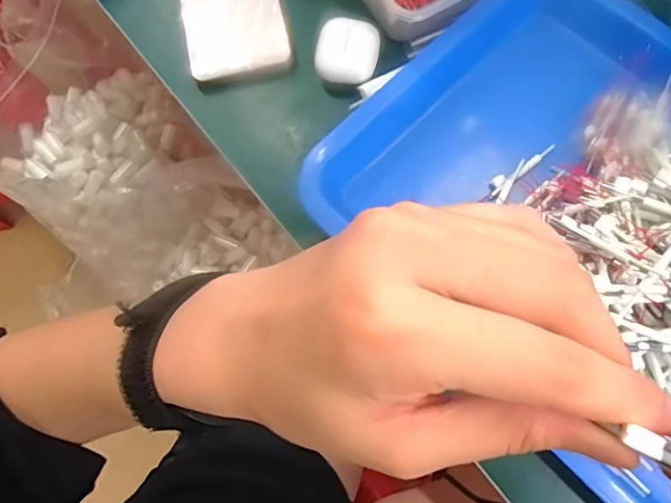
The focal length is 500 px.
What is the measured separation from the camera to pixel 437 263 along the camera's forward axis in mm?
115

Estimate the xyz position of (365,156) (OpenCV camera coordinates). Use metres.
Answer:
(0.021, -0.065, 0.335)

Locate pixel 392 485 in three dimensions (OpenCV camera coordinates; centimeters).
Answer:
(6.6, 25.8, 56.6)

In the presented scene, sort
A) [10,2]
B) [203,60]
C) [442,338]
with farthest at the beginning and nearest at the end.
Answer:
[10,2] → [203,60] → [442,338]

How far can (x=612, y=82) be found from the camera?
33.3 centimetres

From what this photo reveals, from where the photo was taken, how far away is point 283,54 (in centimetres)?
37.5

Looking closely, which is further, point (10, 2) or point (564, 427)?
point (10, 2)

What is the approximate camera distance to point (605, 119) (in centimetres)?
32.1

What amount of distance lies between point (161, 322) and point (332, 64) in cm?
23.6

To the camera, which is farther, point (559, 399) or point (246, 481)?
point (246, 481)

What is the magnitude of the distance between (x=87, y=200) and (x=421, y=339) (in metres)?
0.750

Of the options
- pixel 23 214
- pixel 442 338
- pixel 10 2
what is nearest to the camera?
pixel 442 338

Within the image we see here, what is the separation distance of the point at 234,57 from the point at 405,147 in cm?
15.0

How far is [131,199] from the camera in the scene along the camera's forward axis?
78.1 centimetres

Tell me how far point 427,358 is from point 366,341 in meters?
0.013

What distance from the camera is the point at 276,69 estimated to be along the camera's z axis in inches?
14.68

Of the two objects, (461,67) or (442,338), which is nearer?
(442,338)

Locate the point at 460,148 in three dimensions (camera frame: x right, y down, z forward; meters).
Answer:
(0.091, -0.075, 0.348)

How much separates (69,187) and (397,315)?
2.406 feet

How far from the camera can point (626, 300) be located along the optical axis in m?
0.251

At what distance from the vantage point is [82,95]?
0.945m

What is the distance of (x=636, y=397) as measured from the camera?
11.3 centimetres

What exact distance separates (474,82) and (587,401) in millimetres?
284
